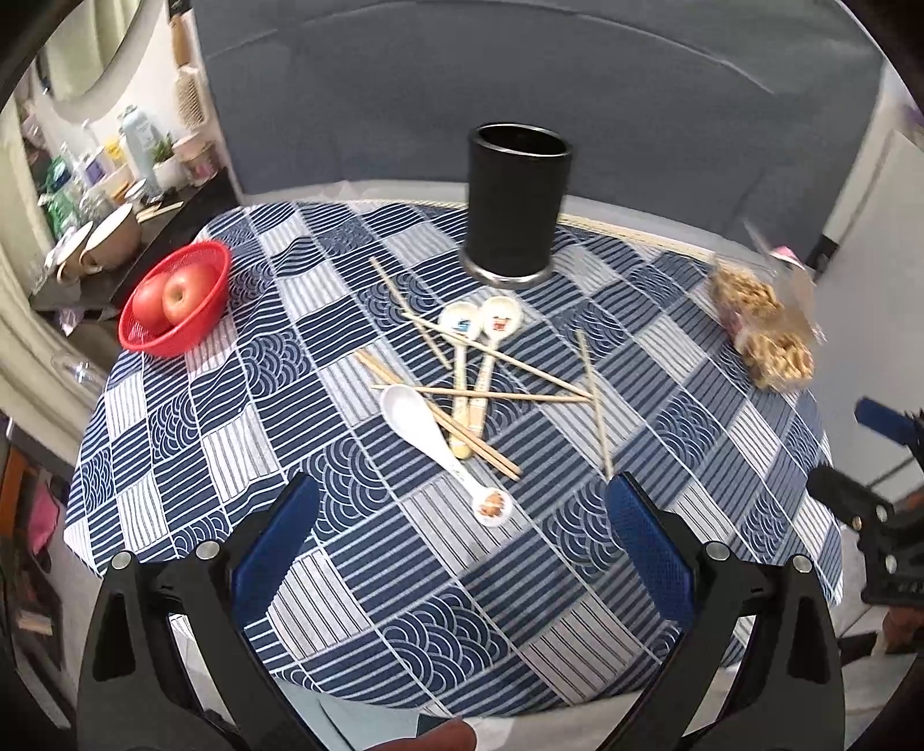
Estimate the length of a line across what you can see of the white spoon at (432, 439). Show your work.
True span ~ 14.2 cm
Opposite edges: (384, 388), (507, 519)
Span in the image = sqrt((507 - 384)**2 + (519 - 388)**2) = 180 px
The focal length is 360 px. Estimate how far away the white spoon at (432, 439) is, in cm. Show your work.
Depth = focal length * true span / span in the image = 360 * 14.2 / 180 = 28.4 cm
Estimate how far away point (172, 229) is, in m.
0.398
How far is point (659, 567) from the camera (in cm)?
7.1
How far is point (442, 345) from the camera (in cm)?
34.5
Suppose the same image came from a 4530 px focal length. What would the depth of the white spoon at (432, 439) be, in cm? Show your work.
Depth = focal length * true span / span in the image = 4530 * 14.2 / 180 = 357.4 cm
